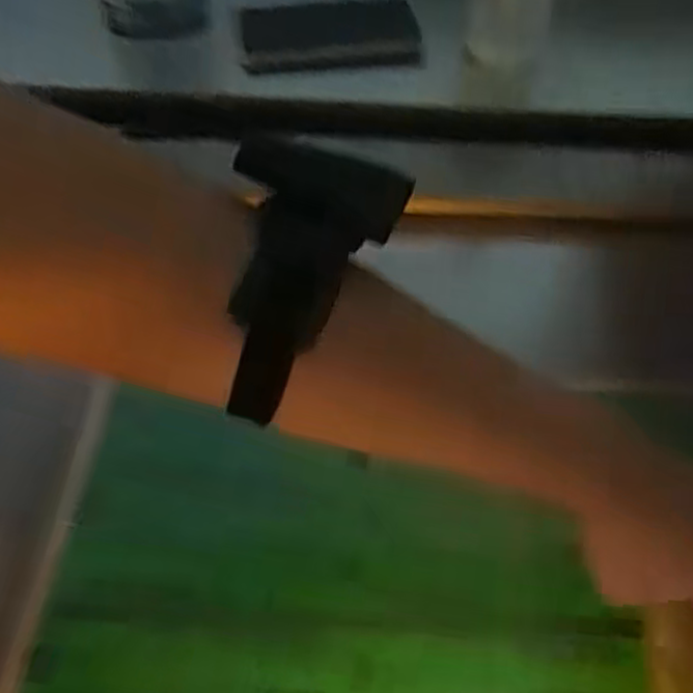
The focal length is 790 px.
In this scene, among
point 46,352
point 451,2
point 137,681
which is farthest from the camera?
point 451,2

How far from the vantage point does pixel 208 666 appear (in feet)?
1.459

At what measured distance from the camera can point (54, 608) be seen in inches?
18.01

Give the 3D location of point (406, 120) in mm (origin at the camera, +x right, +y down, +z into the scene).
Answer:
(51, -185, 642)

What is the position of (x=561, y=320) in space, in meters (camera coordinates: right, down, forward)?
(0.193, -0.023, 0.681)

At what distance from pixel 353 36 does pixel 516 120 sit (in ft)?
0.532

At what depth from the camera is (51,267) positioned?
12.04 inches

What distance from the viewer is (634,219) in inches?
24.76

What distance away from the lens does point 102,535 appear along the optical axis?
0.483 meters

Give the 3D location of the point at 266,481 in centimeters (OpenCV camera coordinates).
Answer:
(-4.9, 8.7, 51.5)

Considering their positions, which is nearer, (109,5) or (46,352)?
(46,352)

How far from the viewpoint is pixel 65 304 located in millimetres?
312

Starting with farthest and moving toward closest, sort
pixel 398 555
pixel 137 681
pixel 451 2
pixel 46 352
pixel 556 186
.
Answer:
pixel 451 2
pixel 556 186
pixel 398 555
pixel 137 681
pixel 46 352

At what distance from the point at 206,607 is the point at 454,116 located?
0.416 meters

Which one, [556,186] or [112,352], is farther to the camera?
[556,186]

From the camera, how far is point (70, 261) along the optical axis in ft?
1.010

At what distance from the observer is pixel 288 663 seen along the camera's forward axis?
44.6 cm

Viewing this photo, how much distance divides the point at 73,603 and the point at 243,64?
44.6 cm

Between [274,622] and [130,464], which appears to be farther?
[130,464]

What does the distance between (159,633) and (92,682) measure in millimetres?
39

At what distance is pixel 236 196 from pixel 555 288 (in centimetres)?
40.1

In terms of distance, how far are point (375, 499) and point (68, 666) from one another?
191mm

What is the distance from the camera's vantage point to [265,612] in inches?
18.33
